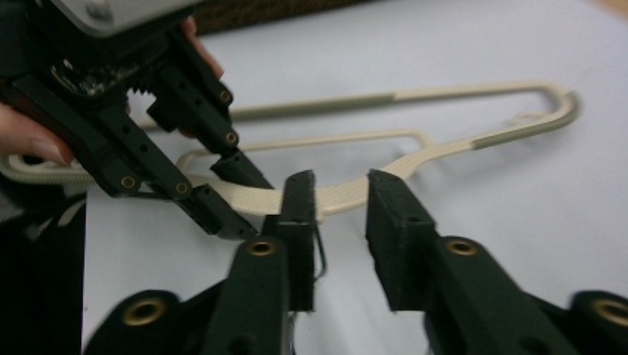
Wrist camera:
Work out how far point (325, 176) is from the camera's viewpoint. approx. 212 mm
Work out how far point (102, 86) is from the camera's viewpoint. approx. 126 mm
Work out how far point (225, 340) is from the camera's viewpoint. approx. 45 mm
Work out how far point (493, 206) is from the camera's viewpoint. approx. 194 mm
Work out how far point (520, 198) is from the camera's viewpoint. approx. 197 mm
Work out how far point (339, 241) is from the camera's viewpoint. approx. 184 mm
